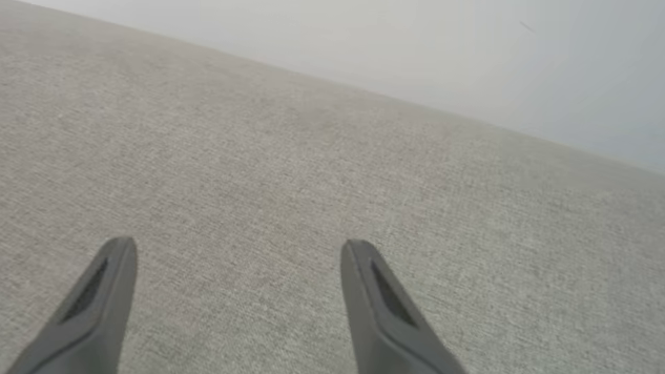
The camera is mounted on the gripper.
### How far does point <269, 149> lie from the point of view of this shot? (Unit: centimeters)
It's about 26.5 centimeters away.

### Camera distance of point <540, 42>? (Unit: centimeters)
Close to 49.6 centimeters.

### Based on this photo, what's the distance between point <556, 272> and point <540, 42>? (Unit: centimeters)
It comes to 32.7 centimeters.

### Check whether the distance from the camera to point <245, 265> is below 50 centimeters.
yes

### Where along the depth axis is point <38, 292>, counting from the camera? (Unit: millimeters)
167 millimeters or so.

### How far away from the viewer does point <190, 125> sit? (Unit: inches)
It's 10.7 inches away.

